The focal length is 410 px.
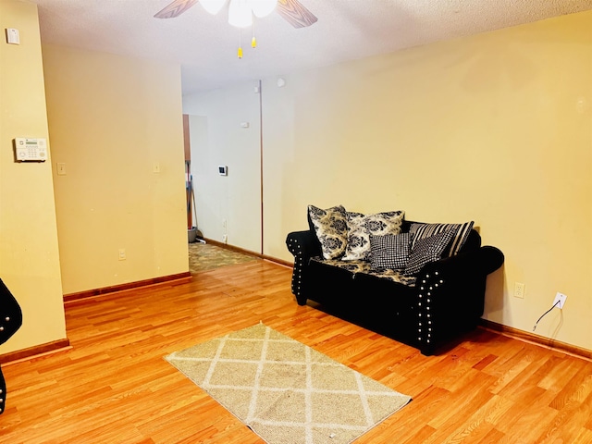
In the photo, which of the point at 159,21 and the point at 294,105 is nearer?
the point at 159,21

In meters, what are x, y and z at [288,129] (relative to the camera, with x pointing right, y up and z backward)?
(-0.09, 1.10, -4.79)

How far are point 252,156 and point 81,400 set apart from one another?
365 centimetres

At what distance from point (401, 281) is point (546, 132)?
1441 mm

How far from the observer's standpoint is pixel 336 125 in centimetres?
424

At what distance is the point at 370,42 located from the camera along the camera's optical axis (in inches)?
132

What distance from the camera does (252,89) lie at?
5.16 meters

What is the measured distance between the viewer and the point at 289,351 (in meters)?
2.84

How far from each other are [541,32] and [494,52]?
0.32 metres

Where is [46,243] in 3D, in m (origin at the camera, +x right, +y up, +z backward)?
(-1.68, -0.15, -2.73)

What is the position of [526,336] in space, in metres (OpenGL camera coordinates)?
(1.72, -0.85, -3.03)

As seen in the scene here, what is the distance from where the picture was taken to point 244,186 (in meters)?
5.54

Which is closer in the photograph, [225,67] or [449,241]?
[449,241]

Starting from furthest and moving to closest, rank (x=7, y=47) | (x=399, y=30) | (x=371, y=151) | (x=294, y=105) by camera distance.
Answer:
(x=294, y=105) → (x=371, y=151) → (x=399, y=30) → (x=7, y=47)

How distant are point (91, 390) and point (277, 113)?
3.56 m

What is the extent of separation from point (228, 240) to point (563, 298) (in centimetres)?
425

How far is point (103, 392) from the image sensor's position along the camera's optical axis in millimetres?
2312

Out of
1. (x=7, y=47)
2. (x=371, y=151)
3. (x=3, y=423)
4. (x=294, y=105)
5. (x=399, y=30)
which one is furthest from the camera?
(x=294, y=105)

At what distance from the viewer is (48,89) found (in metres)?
3.55

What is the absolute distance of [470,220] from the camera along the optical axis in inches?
129

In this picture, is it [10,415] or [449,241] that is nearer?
[10,415]

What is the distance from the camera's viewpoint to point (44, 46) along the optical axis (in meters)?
3.49

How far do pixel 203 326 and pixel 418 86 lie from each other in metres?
2.71
